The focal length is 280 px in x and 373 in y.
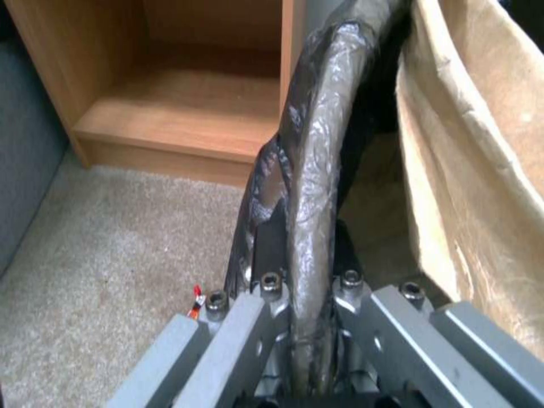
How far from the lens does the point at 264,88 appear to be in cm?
57.9

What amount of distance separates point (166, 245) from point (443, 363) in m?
0.433

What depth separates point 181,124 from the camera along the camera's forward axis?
50.7 cm

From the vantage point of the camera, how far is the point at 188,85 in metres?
0.577

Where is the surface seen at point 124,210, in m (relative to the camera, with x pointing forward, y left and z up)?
(0.479, 0.256, -0.009)

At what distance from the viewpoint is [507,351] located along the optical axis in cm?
7.3

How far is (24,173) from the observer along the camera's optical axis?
1.444 ft

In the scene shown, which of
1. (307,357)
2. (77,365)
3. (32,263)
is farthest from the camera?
(32,263)

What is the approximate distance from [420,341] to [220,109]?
509 mm

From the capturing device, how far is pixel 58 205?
1.591 feet

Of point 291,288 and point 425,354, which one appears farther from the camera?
point 291,288

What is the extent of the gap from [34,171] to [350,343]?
57.2cm

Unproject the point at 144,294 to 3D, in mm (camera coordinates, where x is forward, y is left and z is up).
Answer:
(404, 187, -100)

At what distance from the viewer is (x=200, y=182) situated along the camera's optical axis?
521 mm

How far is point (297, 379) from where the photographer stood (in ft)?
0.320

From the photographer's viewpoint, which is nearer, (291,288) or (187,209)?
(291,288)

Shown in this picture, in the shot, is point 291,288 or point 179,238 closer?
point 291,288

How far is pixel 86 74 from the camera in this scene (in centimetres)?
51.8

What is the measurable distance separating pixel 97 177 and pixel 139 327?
26.6cm

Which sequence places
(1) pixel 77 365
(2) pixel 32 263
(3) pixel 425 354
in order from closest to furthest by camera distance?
(3) pixel 425 354 < (1) pixel 77 365 < (2) pixel 32 263

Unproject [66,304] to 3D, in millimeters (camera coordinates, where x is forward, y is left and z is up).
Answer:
(395, 296, -109)

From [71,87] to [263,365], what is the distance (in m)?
0.569

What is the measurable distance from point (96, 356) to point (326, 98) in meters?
0.400
